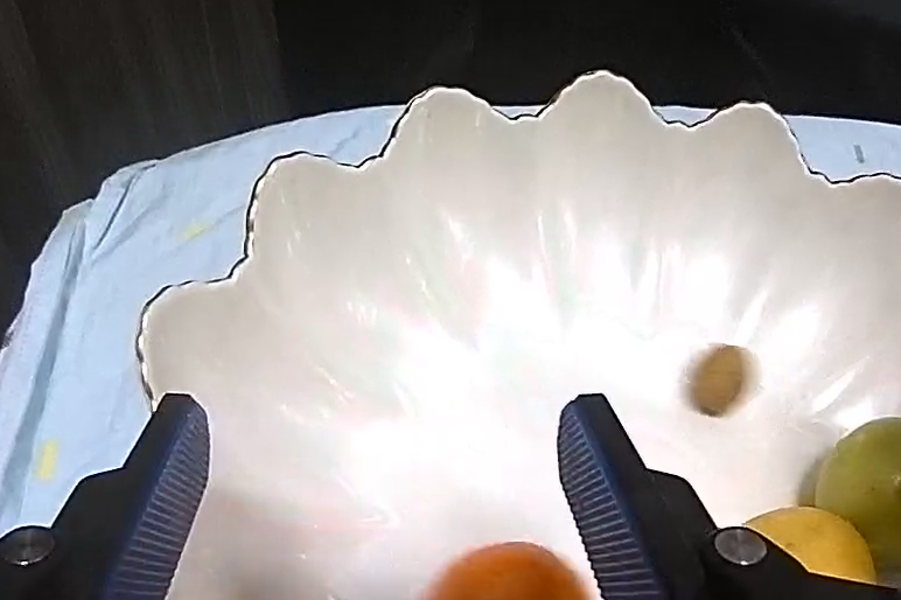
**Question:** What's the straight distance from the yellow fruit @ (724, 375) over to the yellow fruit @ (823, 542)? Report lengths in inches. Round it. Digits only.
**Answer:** 4

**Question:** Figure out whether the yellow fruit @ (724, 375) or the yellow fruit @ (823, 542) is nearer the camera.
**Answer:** yellow fruit @ (823, 542)

